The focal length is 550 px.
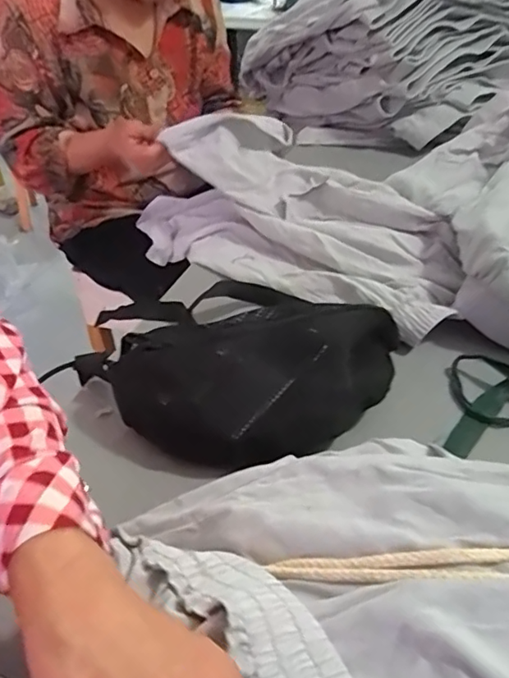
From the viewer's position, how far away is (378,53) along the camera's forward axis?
0.893m

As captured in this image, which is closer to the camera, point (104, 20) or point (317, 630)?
point (317, 630)

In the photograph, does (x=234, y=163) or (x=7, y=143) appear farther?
(x=7, y=143)

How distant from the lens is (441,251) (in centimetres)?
65.7

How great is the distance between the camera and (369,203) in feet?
2.333

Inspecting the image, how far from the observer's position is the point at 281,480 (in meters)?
0.371

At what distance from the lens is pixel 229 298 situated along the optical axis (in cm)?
60.2

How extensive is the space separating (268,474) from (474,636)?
0.160 m

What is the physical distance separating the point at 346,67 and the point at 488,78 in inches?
9.59

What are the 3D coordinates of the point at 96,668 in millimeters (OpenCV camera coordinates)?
(-55, 115, 191)

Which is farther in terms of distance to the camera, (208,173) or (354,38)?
(354,38)

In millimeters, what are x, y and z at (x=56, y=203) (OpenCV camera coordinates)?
(-364, -248, 1003)

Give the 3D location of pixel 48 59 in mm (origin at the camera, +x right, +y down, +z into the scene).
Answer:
(-314, -426, 832)

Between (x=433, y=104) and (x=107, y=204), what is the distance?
0.592 metres

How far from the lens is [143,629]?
20.8 centimetres

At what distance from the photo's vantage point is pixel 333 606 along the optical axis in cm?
29.1

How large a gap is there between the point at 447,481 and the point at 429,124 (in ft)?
2.586

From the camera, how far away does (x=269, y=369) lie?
0.471 m

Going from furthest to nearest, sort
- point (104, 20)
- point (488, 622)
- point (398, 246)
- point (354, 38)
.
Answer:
point (354, 38)
point (104, 20)
point (398, 246)
point (488, 622)

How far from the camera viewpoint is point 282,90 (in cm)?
110.1

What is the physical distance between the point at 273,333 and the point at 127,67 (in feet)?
2.071

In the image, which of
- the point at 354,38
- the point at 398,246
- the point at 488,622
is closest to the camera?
the point at 488,622

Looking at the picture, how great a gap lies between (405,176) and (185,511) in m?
0.557
